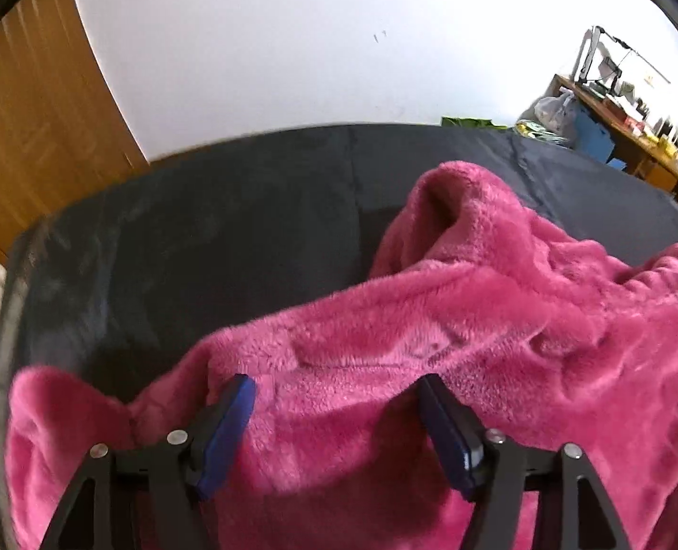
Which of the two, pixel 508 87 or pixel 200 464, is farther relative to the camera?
pixel 508 87

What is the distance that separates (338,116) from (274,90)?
33.9 centimetres

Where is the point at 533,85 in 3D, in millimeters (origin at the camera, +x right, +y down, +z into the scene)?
(939, -953, 969)

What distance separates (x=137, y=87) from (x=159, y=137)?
0.357m

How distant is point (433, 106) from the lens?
1200 millimetres

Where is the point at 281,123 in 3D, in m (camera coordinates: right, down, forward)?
(-0.287, -0.775, 1.328)

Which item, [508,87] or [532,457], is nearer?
[532,457]

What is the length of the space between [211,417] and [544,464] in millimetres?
100

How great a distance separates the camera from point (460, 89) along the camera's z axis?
1.094 meters

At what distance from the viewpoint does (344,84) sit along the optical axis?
1.143 m

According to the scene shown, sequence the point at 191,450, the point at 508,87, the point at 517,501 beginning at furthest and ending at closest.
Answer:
the point at 508,87 → the point at 191,450 → the point at 517,501

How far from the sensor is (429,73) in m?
1.051

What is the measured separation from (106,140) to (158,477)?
164.2cm

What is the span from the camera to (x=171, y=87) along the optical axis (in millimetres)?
1060

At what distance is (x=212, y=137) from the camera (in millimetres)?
1367

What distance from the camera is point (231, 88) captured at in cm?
112.9

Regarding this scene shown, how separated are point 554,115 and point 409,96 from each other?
72.8 centimetres

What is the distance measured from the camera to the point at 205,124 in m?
1.288

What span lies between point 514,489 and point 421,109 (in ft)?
4.935

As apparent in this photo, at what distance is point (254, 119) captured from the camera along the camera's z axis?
1298mm

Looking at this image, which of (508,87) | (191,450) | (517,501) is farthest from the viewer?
(508,87)

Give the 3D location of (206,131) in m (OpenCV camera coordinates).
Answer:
(-0.700, -0.788, 1.328)

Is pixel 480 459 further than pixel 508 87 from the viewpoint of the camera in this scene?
No
